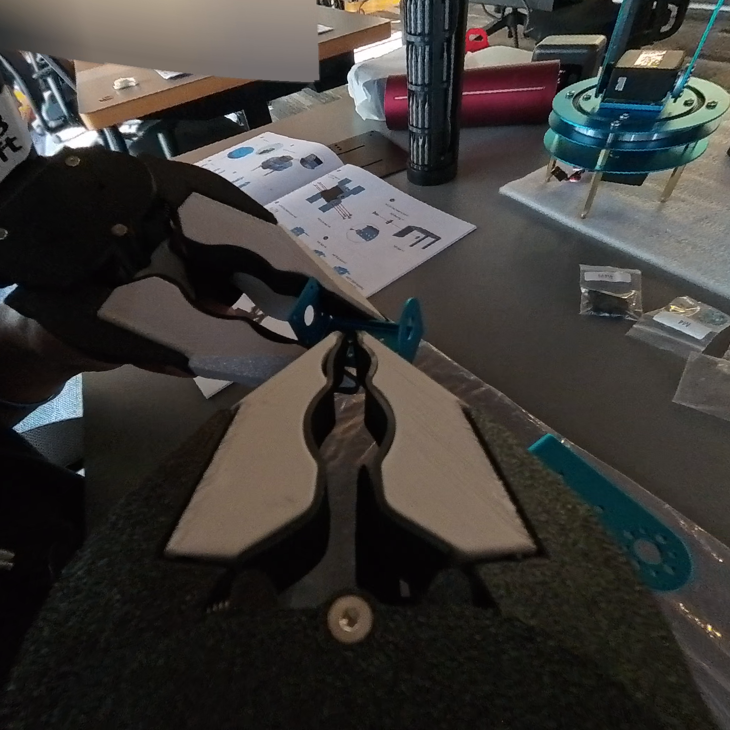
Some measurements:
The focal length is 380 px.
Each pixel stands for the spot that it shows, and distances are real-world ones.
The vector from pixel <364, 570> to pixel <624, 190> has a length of 40.0 centimetres.
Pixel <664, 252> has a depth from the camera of 31.0 centimetres.
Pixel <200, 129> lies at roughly 127.4 centimetres from the camera.
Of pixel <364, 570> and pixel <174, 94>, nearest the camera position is pixel <364, 570>.
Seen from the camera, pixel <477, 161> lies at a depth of 45.3 centimetres.
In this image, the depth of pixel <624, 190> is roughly 36.9 centimetres.
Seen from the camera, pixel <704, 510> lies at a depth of 19.3 centimetres.
